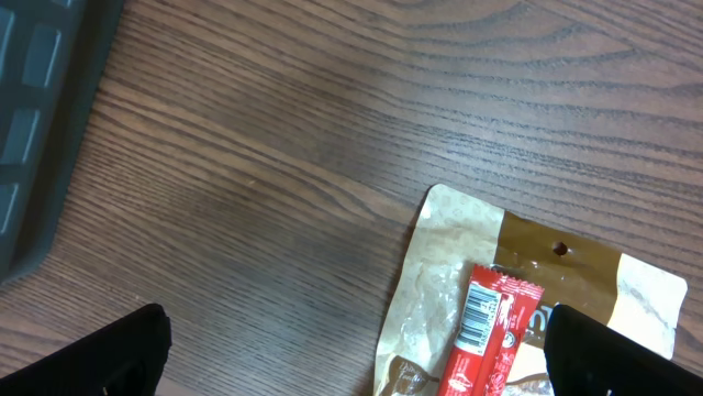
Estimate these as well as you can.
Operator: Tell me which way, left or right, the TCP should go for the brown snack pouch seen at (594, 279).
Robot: right
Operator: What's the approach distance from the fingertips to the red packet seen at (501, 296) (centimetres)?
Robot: 6.3
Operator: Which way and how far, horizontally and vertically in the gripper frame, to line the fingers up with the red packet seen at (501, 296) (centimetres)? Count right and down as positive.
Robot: [+7.2, +4.6]
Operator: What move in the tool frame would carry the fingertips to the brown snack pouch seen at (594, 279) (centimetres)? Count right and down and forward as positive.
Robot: [+13.0, +5.0, +8.1]
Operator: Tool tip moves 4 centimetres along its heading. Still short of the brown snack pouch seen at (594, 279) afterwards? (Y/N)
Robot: Y
